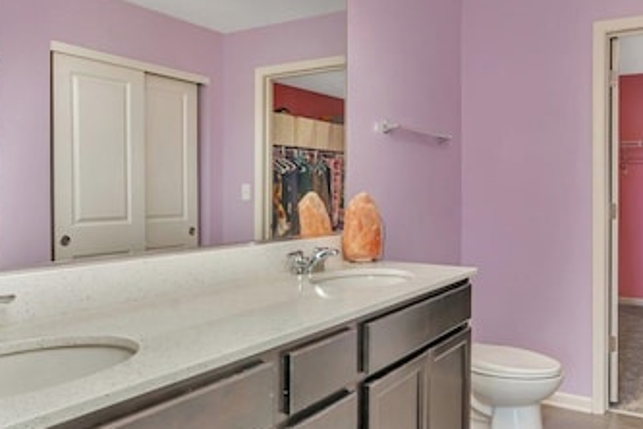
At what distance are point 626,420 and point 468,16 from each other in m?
2.38

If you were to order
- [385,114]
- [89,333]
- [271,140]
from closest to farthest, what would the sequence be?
1. [89,333]
2. [271,140]
3. [385,114]

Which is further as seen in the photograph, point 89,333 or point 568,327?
point 568,327

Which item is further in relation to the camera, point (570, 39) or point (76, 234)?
point (570, 39)

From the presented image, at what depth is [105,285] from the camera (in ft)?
4.80

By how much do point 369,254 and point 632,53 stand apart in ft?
11.6

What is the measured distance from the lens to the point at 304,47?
207 cm

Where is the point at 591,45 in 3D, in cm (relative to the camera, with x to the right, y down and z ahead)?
(144, -90, 272)

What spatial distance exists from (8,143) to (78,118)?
17 cm

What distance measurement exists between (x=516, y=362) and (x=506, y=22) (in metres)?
1.89

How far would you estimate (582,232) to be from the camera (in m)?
2.79

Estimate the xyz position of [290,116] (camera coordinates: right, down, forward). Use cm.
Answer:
(-10, -36, 204)

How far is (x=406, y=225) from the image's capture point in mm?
2674

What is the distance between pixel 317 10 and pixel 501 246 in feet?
5.67

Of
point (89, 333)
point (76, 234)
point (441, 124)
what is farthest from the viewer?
point (441, 124)

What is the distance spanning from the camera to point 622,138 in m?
5.04

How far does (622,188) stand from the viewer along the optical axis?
199 inches

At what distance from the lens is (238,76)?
5.95ft

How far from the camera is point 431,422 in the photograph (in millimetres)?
1723

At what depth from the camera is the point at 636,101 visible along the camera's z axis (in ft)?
16.2

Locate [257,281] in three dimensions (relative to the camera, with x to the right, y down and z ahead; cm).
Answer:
(-19, 21, 185)

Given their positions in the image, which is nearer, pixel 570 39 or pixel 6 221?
pixel 6 221

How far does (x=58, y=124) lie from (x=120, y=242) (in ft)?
1.08
